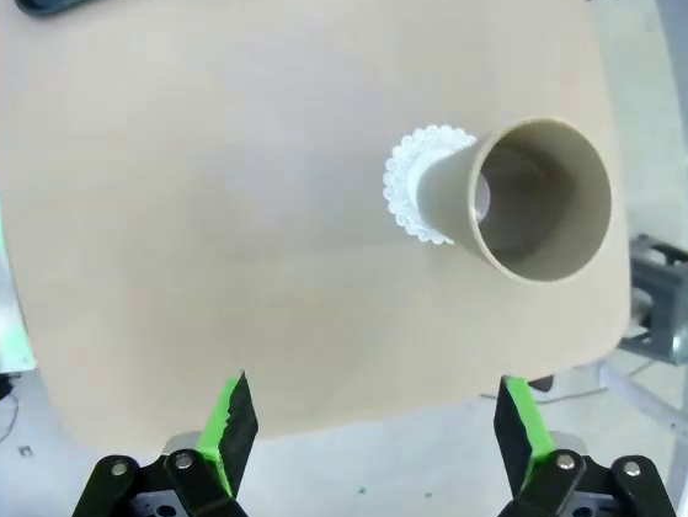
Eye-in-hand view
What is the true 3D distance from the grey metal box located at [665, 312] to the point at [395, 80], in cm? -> Straight line: 108.9 centimetres.
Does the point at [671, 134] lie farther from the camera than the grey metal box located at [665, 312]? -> Yes
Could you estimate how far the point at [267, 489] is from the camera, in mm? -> The camera is 1328 millimetres from the point at [267, 489].
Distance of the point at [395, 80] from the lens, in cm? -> It's about 34.7 centimetres away.
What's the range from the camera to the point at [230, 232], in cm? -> Close to 35.7 centimetres.
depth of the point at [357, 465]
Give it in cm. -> 133.0 centimetres from the camera.
